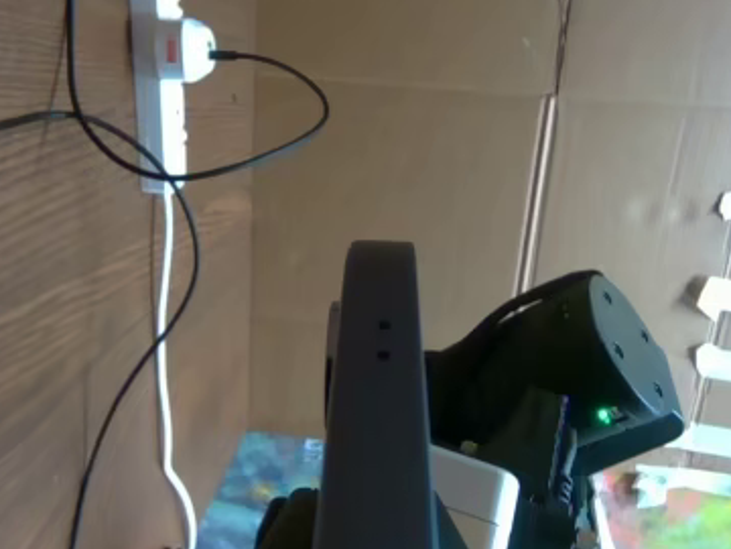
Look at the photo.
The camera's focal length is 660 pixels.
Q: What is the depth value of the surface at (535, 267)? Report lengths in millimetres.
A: Somewhere near 1033 mm.
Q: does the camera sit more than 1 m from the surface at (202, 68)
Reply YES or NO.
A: NO.
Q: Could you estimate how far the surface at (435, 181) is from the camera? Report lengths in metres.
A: The surface at (435, 181) sits about 1.012 m away.
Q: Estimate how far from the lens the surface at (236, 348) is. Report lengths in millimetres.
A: Estimated at 1000 mm.
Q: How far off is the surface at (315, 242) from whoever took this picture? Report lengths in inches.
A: Roughly 41.3 in.
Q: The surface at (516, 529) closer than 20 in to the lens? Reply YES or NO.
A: YES.
